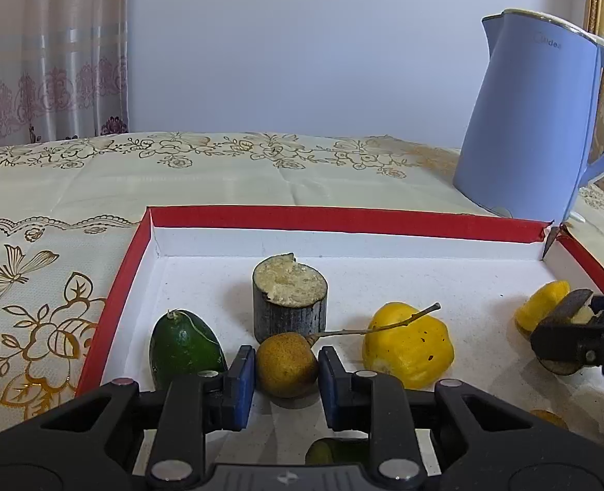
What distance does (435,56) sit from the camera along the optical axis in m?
0.861

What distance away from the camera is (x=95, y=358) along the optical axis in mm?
127

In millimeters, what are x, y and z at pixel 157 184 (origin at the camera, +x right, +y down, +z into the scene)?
(-131, -57, 334)

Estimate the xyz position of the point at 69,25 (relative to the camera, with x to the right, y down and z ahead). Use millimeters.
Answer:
(-626, -616, 793)

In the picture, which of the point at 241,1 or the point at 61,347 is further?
the point at 241,1

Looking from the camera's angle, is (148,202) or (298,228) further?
(148,202)

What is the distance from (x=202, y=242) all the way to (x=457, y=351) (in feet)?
0.538

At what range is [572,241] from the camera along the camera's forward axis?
26.1cm

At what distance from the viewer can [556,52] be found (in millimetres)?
291

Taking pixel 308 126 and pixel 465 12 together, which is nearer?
pixel 465 12

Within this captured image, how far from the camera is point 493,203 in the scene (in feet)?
1.257

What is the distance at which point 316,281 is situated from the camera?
18.1cm

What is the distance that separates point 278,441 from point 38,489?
0.109 meters

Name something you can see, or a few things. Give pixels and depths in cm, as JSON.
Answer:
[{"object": "blue electric kettle", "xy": [544, 126], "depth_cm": 33.0}, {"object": "green fruit", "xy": [185, 349], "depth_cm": 12.9}, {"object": "upright dark cane stub", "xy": [290, 300], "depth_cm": 16.7}, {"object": "yellow fruit", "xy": [409, 351], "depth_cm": 16.4}, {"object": "small brown round fruit", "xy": [287, 370], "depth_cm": 14.0}]

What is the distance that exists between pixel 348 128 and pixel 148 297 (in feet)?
3.006

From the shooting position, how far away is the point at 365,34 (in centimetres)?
87.7

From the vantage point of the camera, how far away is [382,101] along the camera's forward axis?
96.2cm

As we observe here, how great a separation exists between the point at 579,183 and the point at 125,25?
1.198 m
